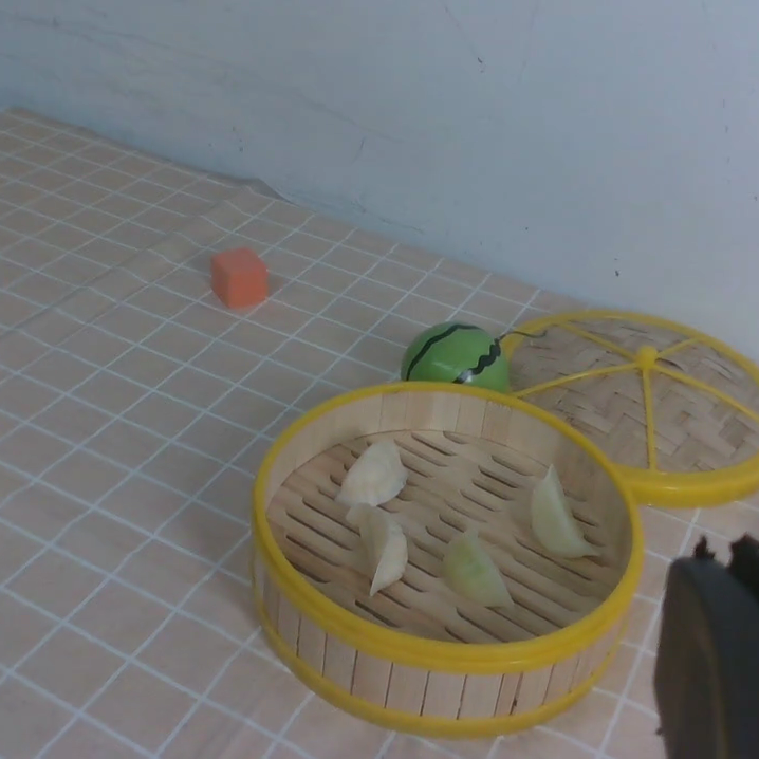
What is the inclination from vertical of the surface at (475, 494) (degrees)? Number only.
88
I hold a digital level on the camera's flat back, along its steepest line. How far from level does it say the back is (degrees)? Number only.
54
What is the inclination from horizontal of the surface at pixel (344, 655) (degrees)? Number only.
90
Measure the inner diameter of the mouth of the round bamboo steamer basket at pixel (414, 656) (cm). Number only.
21.1
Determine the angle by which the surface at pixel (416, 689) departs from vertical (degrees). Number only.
1
